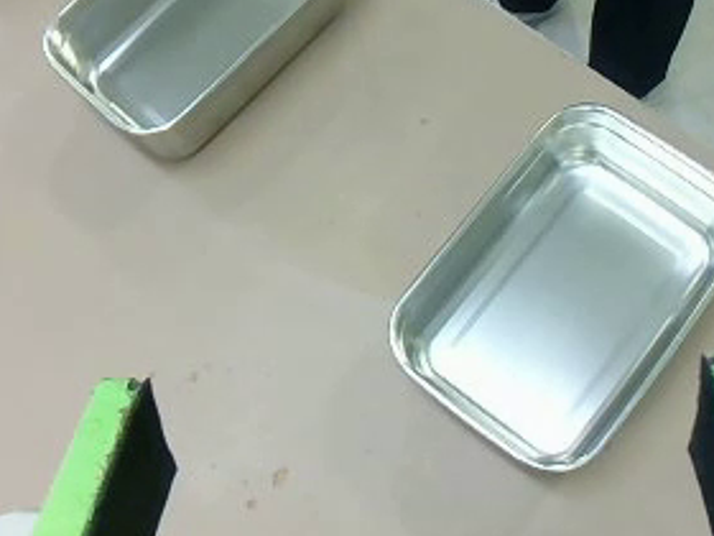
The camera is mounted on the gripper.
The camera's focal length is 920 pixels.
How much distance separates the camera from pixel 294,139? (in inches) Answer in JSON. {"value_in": 22.6}
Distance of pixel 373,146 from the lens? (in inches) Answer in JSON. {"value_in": 22.2}
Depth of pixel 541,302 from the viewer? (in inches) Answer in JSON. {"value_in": 20.4}
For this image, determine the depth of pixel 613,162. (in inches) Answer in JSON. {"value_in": 20.5}
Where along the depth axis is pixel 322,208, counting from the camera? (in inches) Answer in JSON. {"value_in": 21.9}
